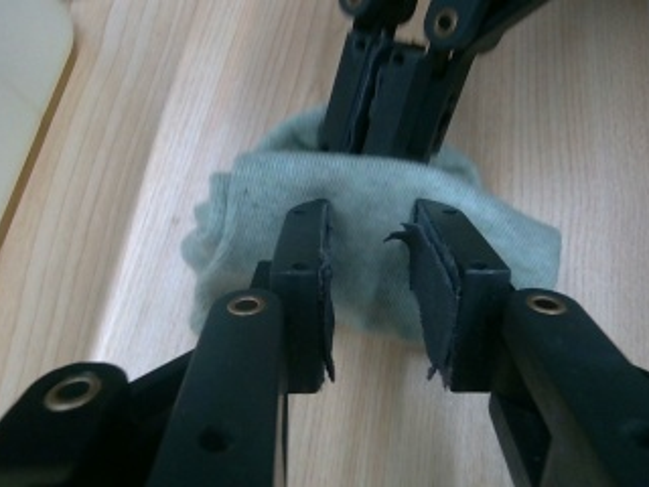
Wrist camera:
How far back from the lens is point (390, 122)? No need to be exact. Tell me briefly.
Somewhere near 10 centimeters.
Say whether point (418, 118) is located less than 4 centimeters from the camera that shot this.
No
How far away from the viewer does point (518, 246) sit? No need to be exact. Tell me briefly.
I'd estimate 9 centimeters.
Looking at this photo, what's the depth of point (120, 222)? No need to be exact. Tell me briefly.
Close to 15 centimeters.
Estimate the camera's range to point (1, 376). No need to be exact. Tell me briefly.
It's 14 centimeters away.
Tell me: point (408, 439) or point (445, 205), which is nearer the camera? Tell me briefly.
Should be point (445, 205).
